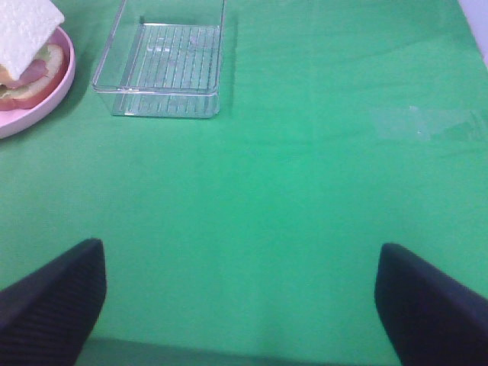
The gripper's remaining advance to be level with the slice seen at (26, 97) is 32.2 cm.
For alignment with the slice seen at (26, 97), the direction of travel is left.
